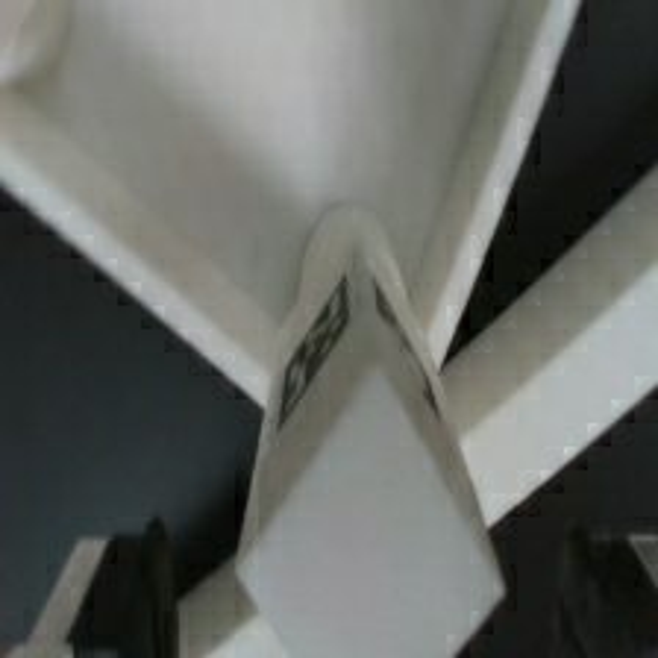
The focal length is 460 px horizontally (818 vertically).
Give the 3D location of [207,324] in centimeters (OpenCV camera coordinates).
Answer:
(-3.9, 0.0, 14.2)

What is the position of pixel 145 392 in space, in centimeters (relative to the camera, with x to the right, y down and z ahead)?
(-6.9, 1.4, 16.9)

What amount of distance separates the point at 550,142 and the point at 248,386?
0.11m

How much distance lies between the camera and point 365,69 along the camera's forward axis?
5.83 inches

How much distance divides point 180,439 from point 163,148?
6.0 cm

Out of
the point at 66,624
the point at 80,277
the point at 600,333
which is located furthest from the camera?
the point at 80,277

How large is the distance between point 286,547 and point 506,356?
10.1cm

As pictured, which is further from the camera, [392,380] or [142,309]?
[142,309]

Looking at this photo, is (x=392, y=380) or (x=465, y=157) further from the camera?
(x=465, y=157)

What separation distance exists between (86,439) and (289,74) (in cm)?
10.6

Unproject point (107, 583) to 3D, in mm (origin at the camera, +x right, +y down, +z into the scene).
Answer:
(-36, 23, 74)

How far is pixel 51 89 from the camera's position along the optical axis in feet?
0.48

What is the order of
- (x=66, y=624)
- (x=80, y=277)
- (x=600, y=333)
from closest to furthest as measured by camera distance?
(x=66, y=624), (x=600, y=333), (x=80, y=277)

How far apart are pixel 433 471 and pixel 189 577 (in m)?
0.14

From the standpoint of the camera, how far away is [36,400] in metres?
0.17

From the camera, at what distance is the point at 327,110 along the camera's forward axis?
15.0 cm

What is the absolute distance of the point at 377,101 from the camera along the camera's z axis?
0.15m

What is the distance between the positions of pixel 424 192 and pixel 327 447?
3.85 inches

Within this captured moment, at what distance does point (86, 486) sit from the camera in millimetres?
176

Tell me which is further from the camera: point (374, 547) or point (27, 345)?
point (27, 345)

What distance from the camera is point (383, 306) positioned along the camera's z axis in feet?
0.30

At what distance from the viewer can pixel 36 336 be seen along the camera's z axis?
165 millimetres

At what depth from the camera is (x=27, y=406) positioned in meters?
0.17
